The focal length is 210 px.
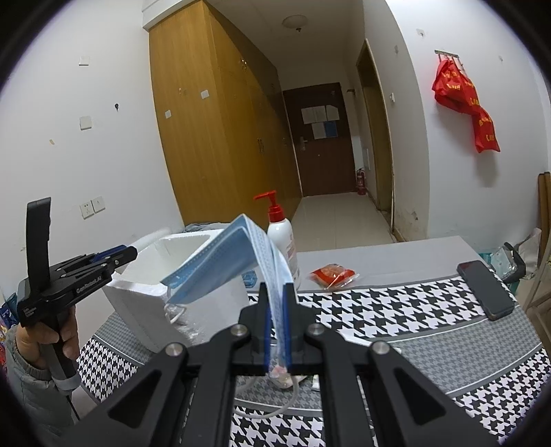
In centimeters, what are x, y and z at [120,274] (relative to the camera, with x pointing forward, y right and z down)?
(27.7, -25.8, 6.7)

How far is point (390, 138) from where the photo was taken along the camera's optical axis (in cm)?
159.9

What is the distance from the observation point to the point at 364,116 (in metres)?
2.40

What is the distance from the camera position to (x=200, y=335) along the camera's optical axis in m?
0.24

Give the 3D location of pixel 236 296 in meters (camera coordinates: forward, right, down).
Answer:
(0.348, -0.068, 0.107)

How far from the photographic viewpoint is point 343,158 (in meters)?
3.42

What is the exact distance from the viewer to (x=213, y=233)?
338 millimetres

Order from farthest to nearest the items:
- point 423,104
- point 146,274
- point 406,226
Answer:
point 406,226, point 423,104, point 146,274

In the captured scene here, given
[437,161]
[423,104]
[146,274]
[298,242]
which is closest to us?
[146,274]

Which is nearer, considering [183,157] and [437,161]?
[437,161]

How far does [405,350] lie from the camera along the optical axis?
22.1 cm

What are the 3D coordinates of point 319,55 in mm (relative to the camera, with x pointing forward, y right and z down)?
(2570, 745, -3035)

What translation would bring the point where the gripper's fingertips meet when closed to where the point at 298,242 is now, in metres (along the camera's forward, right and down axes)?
(2.125, 0.243, 0.057)

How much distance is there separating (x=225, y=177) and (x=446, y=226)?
156.8cm

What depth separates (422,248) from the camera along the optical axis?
426 mm

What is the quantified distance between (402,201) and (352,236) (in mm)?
687

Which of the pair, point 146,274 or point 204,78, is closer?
point 146,274

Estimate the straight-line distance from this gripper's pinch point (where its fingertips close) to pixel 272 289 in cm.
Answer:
3.0

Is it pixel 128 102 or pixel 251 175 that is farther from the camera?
pixel 251 175

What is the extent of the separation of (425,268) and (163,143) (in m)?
1.79

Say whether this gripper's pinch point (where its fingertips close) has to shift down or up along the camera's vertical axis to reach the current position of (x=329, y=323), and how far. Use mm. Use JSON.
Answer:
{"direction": "down", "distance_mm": 108}

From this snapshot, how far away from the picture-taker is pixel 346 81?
2.78 m

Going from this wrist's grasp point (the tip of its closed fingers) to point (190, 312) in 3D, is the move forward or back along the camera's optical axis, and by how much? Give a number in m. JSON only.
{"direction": "forward", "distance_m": 0.101}

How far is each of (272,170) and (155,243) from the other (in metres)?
2.02

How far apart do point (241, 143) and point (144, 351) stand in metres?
1.56

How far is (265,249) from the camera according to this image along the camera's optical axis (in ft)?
0.39

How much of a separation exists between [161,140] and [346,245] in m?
1.92
